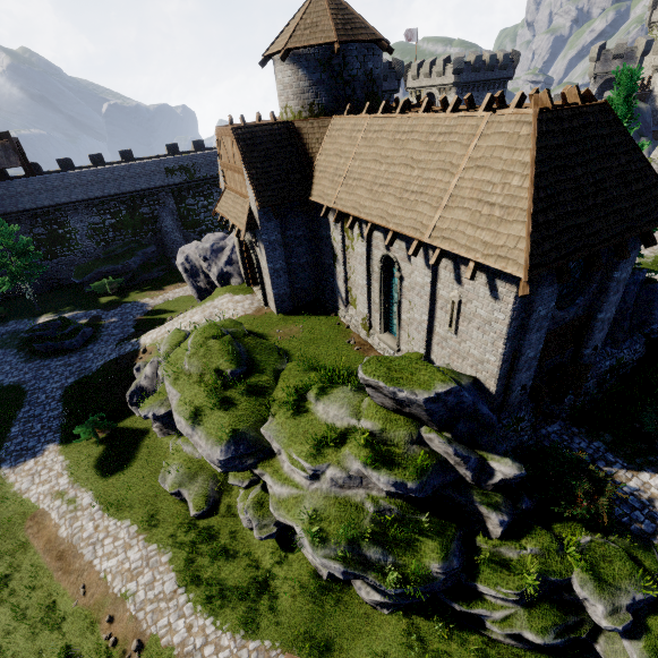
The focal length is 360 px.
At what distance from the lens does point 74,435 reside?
19240 millimetres

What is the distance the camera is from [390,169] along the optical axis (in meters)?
13.3

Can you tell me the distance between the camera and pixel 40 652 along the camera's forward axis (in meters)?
12.2

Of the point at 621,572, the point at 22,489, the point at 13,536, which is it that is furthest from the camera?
the point at 22,489

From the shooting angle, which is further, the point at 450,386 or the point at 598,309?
the point at 598,309

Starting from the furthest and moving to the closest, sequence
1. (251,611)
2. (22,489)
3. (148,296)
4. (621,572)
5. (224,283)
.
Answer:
(148,296) → (224,283) → (22,489) → (251,611) → (621,572)

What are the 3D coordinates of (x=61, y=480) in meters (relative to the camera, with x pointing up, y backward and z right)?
(-7.20, -16.88, -12.65)

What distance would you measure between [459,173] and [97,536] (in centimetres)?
1882

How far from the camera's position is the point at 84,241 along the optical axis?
127 feet

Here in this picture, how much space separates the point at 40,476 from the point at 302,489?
14.5m

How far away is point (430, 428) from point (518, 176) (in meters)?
7.24

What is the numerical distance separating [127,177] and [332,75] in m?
29.9

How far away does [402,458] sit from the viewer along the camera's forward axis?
10.5 m

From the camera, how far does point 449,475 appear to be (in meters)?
10.6

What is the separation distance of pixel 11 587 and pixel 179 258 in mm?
19313

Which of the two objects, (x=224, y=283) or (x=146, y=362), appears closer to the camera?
(x=146, y=362)

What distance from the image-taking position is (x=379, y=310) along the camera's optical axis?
631 inches

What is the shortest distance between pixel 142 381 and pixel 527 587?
736 inches

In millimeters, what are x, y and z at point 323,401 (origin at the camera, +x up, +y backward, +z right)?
(-2505, -12394, -197)

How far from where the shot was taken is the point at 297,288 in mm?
20392

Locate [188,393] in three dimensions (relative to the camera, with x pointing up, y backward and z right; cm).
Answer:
(-264, -1464, -571)

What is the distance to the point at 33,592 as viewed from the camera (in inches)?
540

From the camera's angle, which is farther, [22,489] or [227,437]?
[22,489]
